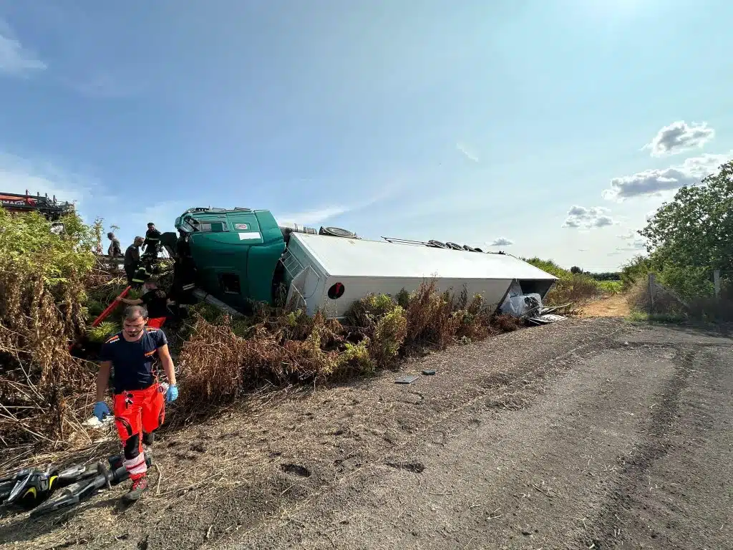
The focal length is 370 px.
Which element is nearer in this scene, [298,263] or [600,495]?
[600,495]

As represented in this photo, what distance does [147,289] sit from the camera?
20.2 ft

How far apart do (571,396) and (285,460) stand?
3.83m

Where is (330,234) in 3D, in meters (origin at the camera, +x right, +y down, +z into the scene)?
(-0.85, -0.95, 8.61)

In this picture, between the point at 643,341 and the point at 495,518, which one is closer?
the point at 495,518

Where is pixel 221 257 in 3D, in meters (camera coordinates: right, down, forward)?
(-2.60, -0.31, 6.57)

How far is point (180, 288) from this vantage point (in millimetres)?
6840

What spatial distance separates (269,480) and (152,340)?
1.50 meters

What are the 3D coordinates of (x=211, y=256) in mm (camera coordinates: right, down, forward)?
(-2785, -328, 6590)

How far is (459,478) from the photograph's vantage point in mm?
2939

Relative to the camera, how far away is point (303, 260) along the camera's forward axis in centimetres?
679

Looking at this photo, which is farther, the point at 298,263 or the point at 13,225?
the point at 298,263

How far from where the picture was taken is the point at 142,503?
267 centimetres

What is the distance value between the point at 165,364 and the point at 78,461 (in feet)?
4.32

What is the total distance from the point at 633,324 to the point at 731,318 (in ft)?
14.1

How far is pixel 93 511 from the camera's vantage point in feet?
8.50

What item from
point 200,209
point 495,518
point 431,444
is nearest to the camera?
point 495,518

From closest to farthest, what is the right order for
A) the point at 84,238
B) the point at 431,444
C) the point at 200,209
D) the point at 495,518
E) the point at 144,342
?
the point at 495,518 < the point at 144,342 < the point at 431,444 < the point at 84,238 < the point at 200,209

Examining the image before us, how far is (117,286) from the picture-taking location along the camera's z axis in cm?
667

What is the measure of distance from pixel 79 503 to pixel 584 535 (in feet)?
11.5

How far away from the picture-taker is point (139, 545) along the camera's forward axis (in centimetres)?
226

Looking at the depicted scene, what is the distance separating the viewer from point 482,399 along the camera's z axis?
4.73 meters

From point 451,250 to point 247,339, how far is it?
23.4ft
